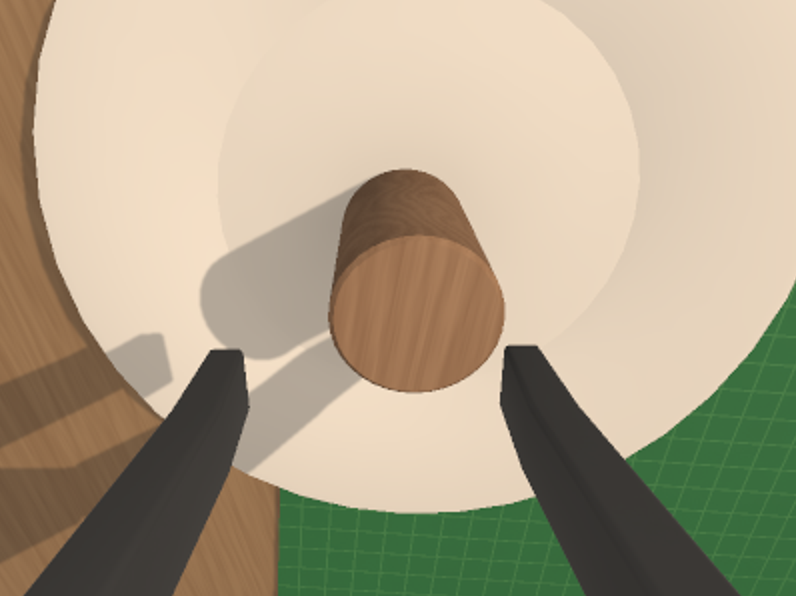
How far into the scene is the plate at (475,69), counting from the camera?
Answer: It's roughly 0.158 m from the lens.
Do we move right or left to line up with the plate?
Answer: Right, no doubt.
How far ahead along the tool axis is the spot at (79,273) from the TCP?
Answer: Close to 0.040 m.
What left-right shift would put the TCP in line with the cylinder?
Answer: About 0.008 m to the right, I think.
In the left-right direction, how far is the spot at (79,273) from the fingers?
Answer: Just about 0.086 m to the left.
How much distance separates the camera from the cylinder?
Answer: 0.118 m or so.
